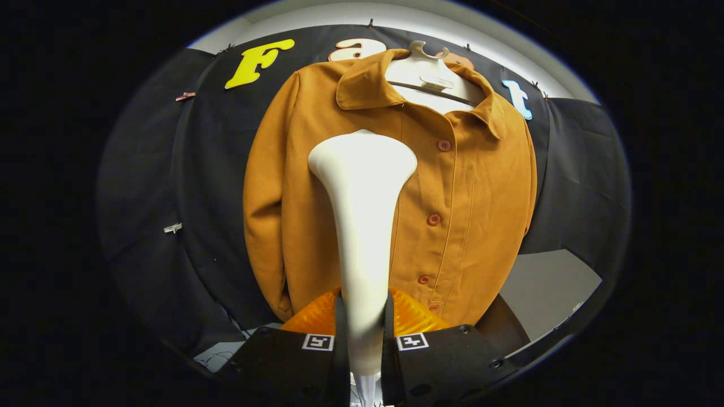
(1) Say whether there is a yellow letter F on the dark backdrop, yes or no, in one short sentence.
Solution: Yes, there is a yellow letter F on the dark backdrop.
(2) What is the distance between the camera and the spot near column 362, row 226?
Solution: Around 11.8 centimeters.
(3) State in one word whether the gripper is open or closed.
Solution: Closed
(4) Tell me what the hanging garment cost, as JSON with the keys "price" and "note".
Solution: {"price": null, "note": "The photo doesn't show what the garment cost."}
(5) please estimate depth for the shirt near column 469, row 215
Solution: I'd say 20.7 centimeters.
